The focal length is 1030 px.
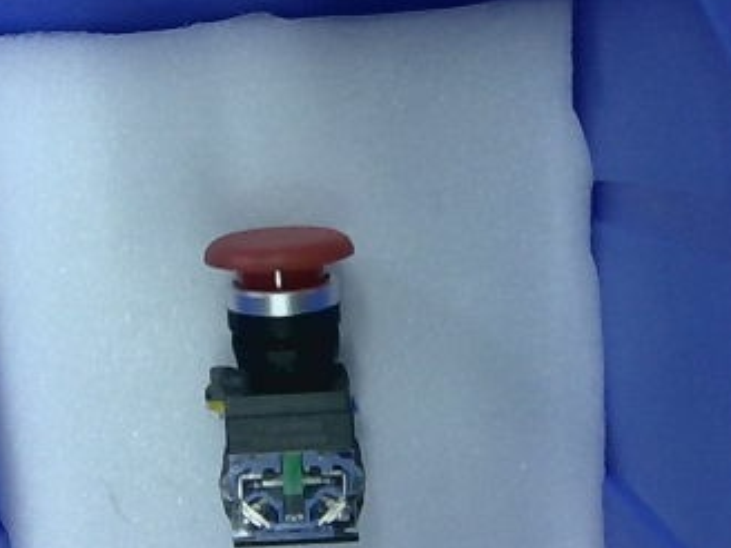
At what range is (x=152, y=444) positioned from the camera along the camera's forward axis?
0.292 m

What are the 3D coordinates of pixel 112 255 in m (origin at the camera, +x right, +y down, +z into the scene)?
(-0.070, -0.005, 0.284)

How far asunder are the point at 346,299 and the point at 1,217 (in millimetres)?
98

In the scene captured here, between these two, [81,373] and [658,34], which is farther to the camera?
[81,373]

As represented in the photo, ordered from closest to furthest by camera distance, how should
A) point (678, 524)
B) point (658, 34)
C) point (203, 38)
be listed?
point (658, 34), point (678, 524), point (203, 38)

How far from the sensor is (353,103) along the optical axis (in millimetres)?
282

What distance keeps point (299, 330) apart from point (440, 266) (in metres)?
0.051

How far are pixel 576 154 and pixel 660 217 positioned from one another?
0.051m

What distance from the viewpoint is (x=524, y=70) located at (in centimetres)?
28.3

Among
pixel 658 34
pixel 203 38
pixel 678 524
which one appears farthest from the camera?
pixel 203 38

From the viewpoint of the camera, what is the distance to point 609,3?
0.845 feet

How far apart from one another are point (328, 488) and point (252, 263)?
0.203 ft

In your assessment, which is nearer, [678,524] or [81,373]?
[678,524]

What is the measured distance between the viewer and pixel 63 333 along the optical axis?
0.286m

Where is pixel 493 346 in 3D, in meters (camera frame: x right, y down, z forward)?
(0.036, 0.020, 0.293)

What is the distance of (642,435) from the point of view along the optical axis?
0.268 metres

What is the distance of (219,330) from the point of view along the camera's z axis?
289 mm

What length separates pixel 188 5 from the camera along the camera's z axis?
27.3cm

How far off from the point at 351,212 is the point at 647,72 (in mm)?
89

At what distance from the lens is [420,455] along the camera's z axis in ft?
0.974

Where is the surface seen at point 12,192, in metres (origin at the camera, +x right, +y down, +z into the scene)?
(-0.097, -0.022, 0.279)

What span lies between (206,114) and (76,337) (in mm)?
72

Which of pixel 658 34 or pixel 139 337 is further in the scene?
pixel 139 337
